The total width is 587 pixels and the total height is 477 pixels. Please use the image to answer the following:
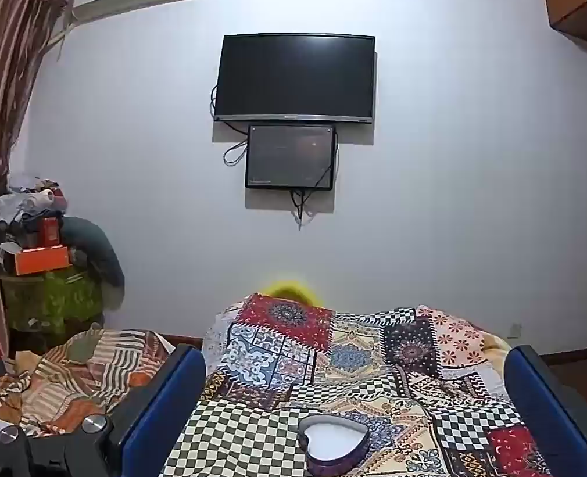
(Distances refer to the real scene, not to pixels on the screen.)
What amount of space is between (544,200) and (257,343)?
166.0 cm

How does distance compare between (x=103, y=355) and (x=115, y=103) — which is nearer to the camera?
(x=103, y=355)

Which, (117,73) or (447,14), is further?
(117,73)

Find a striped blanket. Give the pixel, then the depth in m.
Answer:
[81,378], 0.916 m

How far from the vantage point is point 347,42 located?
1492mm

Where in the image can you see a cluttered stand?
[46,268]

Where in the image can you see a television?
(296,79)

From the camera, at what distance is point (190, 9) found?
1.60 metres

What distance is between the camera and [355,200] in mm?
1647

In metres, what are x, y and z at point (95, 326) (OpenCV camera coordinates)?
(-1.081, 0.454, 1.667)

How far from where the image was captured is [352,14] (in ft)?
5.05

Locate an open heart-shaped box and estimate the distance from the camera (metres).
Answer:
(333, 445), 0.427 metres

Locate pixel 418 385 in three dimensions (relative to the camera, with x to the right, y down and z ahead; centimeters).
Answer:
(24.4, 29.8, 64.4)

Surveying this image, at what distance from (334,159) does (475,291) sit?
3.222 feet

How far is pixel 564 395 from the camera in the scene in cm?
6.7

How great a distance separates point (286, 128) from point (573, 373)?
82.73 inches

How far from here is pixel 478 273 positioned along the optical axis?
5.374 ft

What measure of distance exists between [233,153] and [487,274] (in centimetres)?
141.2

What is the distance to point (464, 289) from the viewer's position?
1.65 m

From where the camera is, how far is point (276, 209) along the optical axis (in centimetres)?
168.3
